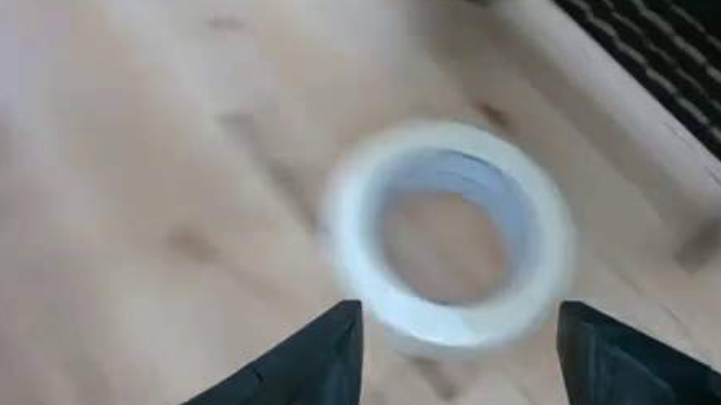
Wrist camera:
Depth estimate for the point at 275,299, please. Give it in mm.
260 mm

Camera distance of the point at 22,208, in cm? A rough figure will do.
27 cm

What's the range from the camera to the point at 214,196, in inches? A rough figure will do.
11 in

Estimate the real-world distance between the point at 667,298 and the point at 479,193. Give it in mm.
122 mm

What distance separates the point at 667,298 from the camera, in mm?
277 mm

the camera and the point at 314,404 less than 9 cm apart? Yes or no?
Yes

